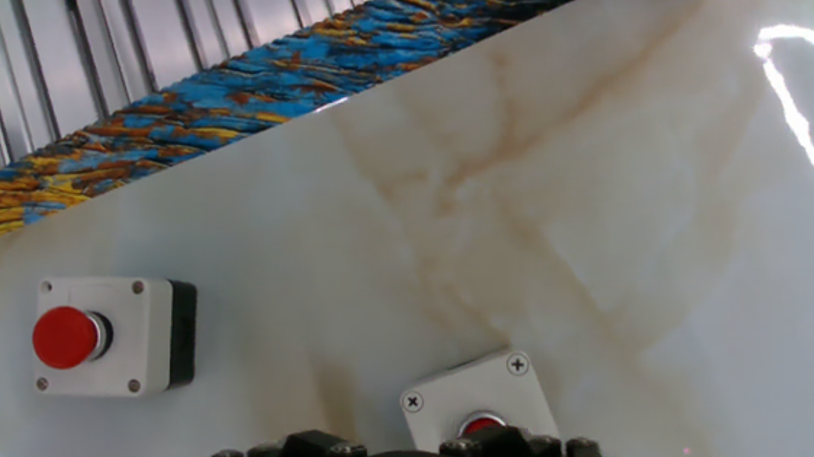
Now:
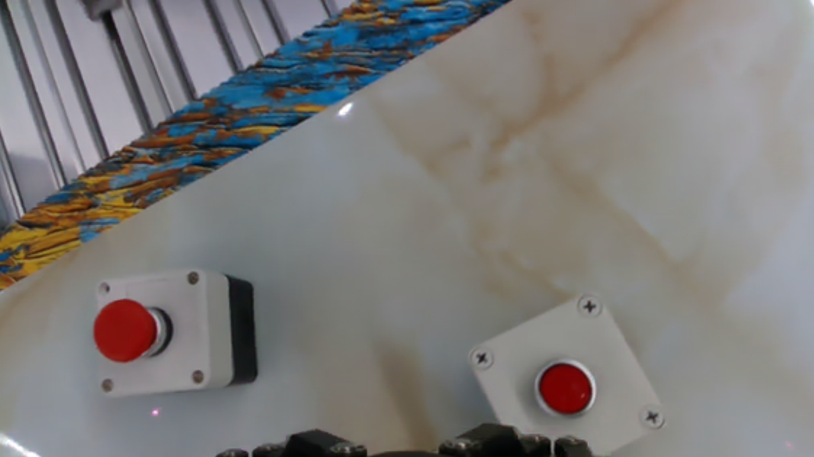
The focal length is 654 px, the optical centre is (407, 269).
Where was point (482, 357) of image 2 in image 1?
[413, 401]
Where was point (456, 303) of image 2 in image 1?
[395, 331]
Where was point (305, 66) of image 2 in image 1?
[271, 73]
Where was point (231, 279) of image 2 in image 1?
[175, 285]
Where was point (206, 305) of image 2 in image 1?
[149, 316]
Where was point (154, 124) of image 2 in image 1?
[110, 110]
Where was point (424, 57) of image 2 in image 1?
[391, 83]
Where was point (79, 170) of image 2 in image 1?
[26, 147]
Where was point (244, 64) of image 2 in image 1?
[209, 63]
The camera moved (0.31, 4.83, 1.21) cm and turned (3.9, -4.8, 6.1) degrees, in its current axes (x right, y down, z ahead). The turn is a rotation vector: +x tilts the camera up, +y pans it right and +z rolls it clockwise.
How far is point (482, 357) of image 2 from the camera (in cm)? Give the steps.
In image 1: (413, 401)
Lens distortion: small
With the camera's turn undone = (413, 401) rotated by (-3.9, 4.8, -6.1) degrees = (485, 444)
Parallax in y = 444 - 357 = 87 px
Pixels from centre = 444 - 269 = 175 px
Depth = (focal length · move down - pixels from centre · move ahead) / parallax = (654 · 4.83 - 175 · 1.21) / 87 = (3158.82 - 211.75) / 87 = 2947.07 / 87 = 33.9 cm
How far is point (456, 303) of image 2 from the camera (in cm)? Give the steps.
In image 1: (395, 331)
Lens distortion: small
With the camera's turn undone = (395, 331) rotated by (-3.9, 4.8, -6.1) degrees = (459, 374)
Parallax in y = 374 - 303 = 71 px
Pixels from centre = 374 - 269 = 105 px
Depth = (focal length · move down - pixels from centre · move ahead) / parallax = (654 · 4.83 - 105 · 1.21) / 71 = (3158.82 - 127.05) / 71 = 3031.77 / 71 = 42.7 cm
